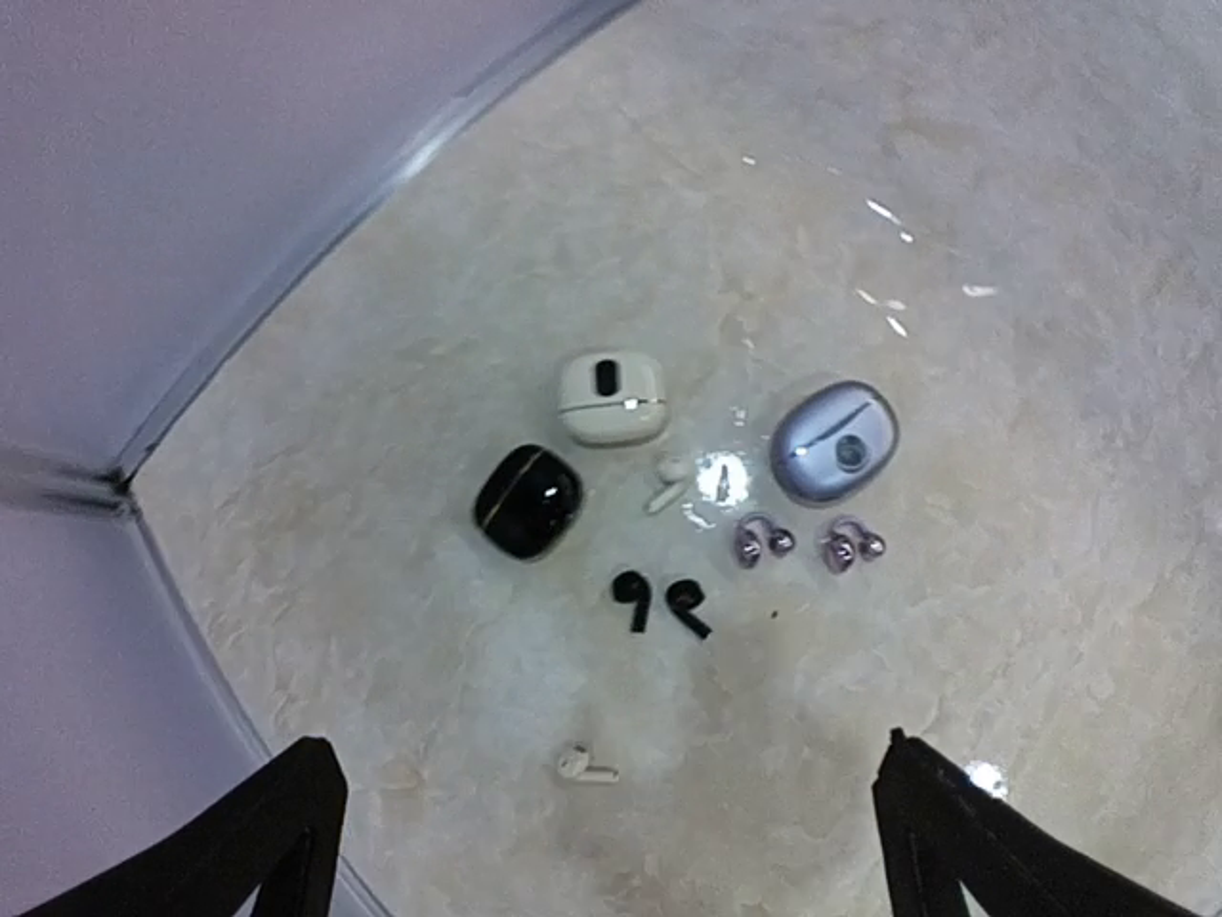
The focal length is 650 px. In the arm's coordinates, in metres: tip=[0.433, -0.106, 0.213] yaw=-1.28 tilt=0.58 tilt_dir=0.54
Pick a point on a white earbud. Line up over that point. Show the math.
White earbud: at (676, 472)
Spot straight below the gripper: (681, 616)
Gap right in the picture ≈ -0.002 m
Gap up in the picture ≈ 0.070 m
Picture right, in the arm's axes = (cos(yaw), sin(yaw)) = (cos(-1.28), sin(-1.28)) = (0.287, -0.958)
Picture up, in the arm's axes = (-sin(yaw), cos(yaw)) = (0.958, 0.287)
Move = gap right × picture right + gap up × picture up = -0.002 × (0.287, -0.958) + 0.070 × (0.958, 0.287) = (0.066, 0.022) m
New position = tip + move = (0.433, -0.106) + (0.066, 0.022) = (0.499, -0.084) m
Length of the move = √(0.066² + 0.022²) = 0.070 m
Lined up to begin with (within 0.02 m)? 0.070 ≥ 0.02, so no
